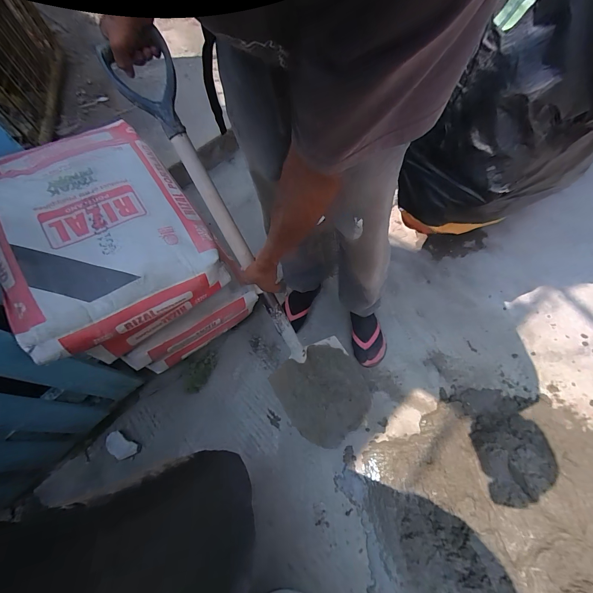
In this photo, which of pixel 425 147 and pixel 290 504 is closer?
pixel 425 147

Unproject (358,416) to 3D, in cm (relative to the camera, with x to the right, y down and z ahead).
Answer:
(17.1, 32.8, 82.7)

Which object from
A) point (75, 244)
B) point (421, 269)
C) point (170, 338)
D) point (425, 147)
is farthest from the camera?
point (421, 269)

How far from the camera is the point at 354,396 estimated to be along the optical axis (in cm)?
83.6

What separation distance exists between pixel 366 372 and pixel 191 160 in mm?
801

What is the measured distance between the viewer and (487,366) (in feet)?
3.219

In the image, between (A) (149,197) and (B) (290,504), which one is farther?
(B) (290,504)

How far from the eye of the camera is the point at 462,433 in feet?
2.898

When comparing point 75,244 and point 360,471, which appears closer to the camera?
point 75,244

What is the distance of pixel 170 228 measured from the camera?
70.3 centimetres

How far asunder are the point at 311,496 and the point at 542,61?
43.89 inches

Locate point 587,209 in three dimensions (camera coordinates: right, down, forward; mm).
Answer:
(1195, -360, 1239)

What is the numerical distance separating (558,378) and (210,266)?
1096 millimetres

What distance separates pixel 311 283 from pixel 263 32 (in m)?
0.825

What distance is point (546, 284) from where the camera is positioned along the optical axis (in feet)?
3.538

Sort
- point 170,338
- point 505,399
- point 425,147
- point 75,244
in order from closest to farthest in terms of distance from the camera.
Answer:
point 75,244 → point 425,147 → point 170,338 → point 505,399

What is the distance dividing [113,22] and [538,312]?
1349 millimetres

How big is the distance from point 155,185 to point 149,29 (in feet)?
1.049

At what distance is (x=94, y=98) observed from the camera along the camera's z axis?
161.2 cm

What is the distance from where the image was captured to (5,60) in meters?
1.248

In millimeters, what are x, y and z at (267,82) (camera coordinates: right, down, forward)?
(-45, -337, 474)

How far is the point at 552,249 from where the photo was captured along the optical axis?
1.174 metres

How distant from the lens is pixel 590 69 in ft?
1.770
